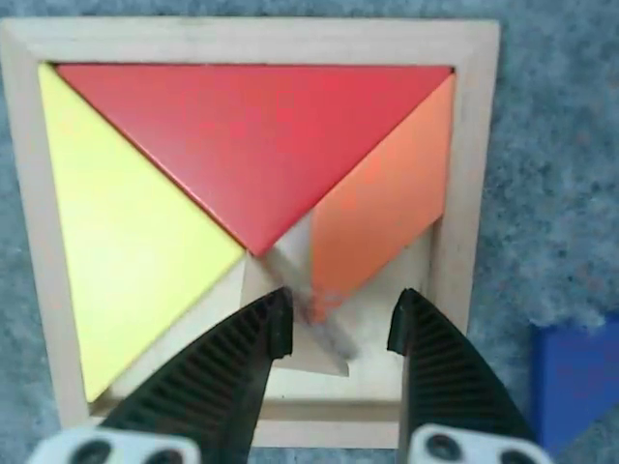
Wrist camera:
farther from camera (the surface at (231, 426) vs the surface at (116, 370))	The surface at (116, 370)
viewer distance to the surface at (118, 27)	11.2 cm
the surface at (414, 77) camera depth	11.3 cm
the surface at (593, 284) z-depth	12.5 cm
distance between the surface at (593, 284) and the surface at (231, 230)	10.4 cm
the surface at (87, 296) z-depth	13.3 cm
